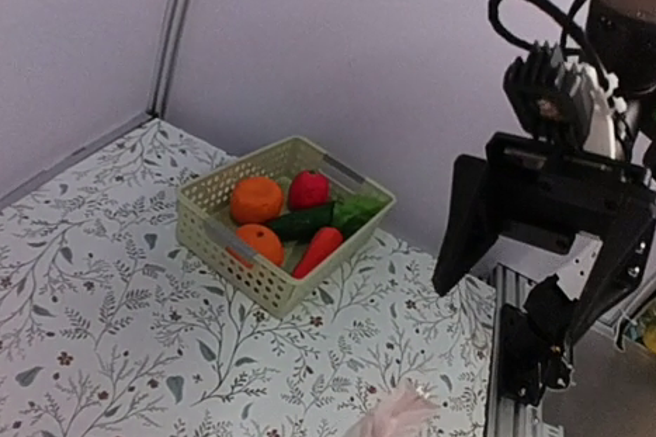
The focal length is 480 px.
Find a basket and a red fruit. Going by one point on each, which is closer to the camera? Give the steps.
Basket: at (207, 228), depth ≈ 57.0 cm
Red fruit: at (309, 188), depth ≈ 73.8 cm
Comparison: 57.0 < 73.8
Answer: basket
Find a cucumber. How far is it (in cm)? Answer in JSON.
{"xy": [297, 226], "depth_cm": 68.8}
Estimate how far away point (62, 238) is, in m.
0.538
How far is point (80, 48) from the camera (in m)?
0.580
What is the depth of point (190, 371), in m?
0.485
